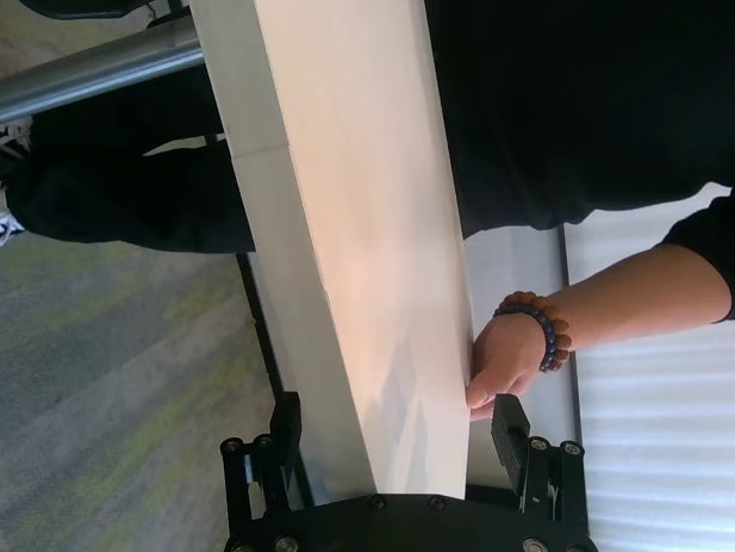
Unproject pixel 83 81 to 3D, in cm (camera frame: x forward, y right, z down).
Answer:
(31.2, -19.0, -13.0)

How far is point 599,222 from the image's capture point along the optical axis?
1248 millimetres

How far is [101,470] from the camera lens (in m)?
0.951

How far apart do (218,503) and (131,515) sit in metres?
0.335

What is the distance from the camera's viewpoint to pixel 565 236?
1.282 m

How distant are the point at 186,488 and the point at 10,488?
0.470 m

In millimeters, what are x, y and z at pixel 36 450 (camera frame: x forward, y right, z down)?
(827, -594, 312)

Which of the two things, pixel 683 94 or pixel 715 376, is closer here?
pixel 683 94

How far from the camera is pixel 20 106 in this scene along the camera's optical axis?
0.331 metres

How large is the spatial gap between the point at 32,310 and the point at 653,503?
169.7 centimetres

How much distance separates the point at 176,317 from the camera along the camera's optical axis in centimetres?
123.7

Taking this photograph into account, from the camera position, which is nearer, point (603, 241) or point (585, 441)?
point (603, 241)

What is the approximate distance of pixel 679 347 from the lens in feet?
4.214

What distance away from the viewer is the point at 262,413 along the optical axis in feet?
5.209

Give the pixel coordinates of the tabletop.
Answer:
[353, 229]

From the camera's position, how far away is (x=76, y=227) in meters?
0.760

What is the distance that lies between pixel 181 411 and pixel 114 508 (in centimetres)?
27.7

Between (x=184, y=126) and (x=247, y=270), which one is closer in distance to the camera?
(x=184, y=126)
